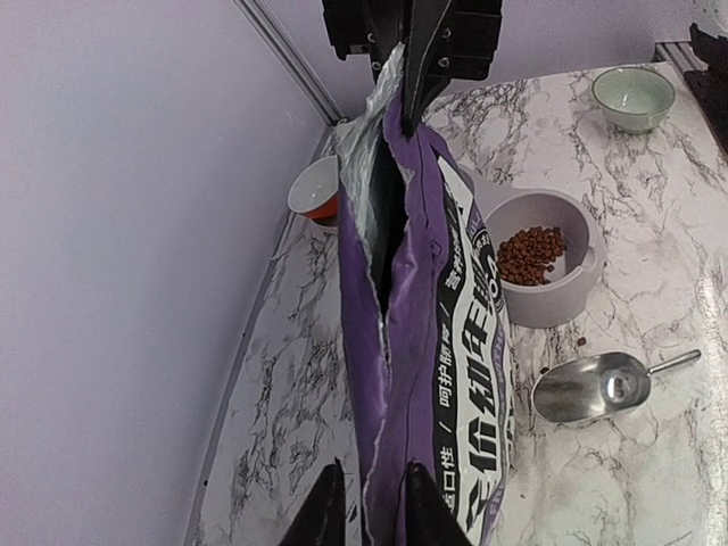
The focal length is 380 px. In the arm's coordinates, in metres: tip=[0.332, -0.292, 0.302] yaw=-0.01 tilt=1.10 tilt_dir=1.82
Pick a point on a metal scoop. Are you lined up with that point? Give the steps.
Metal scoop: at (600, 386)
Spot straight below the gripper: (518, 495)
Offset right in the image ≈ 0.091 m
Offset up in the image ≈ 0.080 m
Image right, in the arm's axes = (cos(yaw), sin(yaw)) = (cos(-0.01), sin(-0.01)) = (1.000, -0.010)
Image up, in the arm's axes = (-sin(yaw), cos(yaw)) = (0.010, 1.000)
Move = offset right × image right + offset up × image up = 0.091 × (1.000, -0.010) + 0.080 × (0.010, 1.000) = (0.092, 0.079) m
New position = tip + move = (0.332, -0.292) + (0.092, 0.079) = (0.424, -0.213) m
Length of the move = √(0.092² + 0.079²) = 0.121 m
Lined up (within 0.02 m)? 0.121 ≥ 0.02, so no
